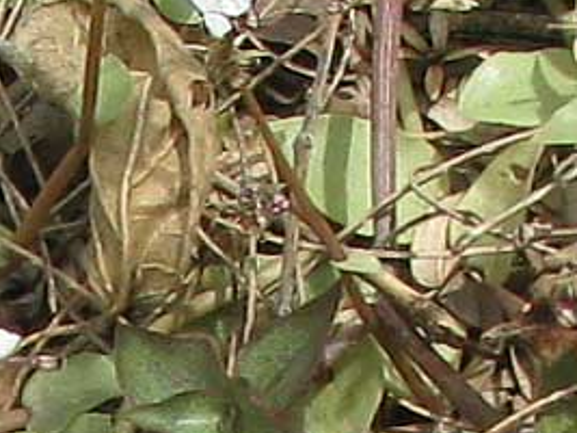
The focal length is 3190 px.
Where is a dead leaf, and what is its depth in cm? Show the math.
Position in the image: (135, 141)
Endpoints: (83, 1), (169, 293)
Apparent size = sqrt((169 - 83)**2 + (293 - 1)**2) = 304 px
Physical size ~ 3.0 cm
Distance = focal length * physical size / apparent size = 3190 * 3.0 / 304 = 31.5 cm
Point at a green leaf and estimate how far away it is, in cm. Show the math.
Position in the image: (353, 169)
Endpoints: (273, 126), (431, 206)
Apparent size = sqrt((431 - 273)**2 + (206 - 126)**2) = 177 px
Physical size ~ 1.7 cm
Distance = focal length * physical size / apparent size = 3190 * 1.7 / 177 = 30.6 cm
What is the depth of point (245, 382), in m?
0.300
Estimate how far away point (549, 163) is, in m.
0.313
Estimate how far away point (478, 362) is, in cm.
31.2
